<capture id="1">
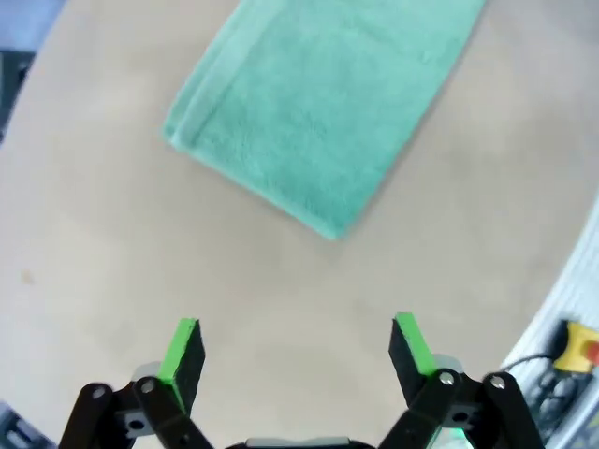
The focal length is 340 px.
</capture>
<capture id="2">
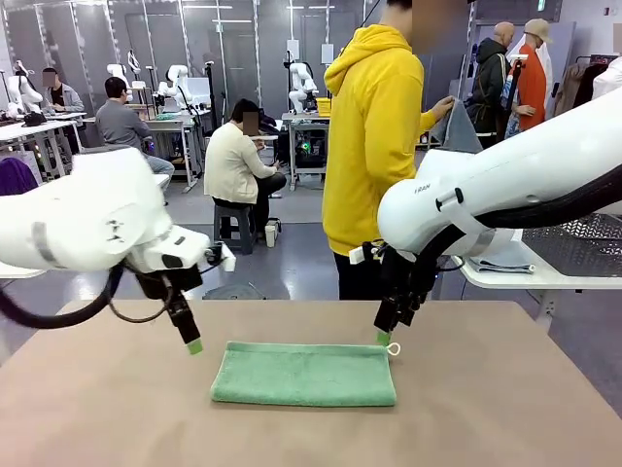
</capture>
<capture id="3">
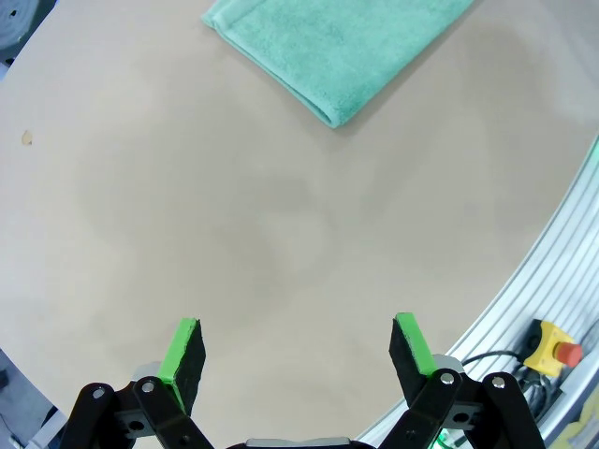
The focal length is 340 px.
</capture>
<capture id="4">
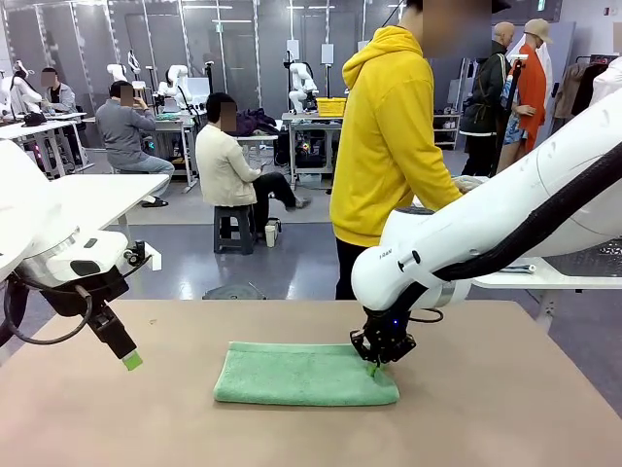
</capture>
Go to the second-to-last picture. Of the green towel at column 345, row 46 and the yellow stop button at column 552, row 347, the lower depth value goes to the green towel.
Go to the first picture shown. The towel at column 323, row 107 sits 258 millimeters from the camera.
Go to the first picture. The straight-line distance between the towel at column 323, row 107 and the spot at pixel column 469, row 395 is 228 millimeters.
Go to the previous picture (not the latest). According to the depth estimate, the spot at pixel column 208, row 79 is 282 millimeters from the camera.
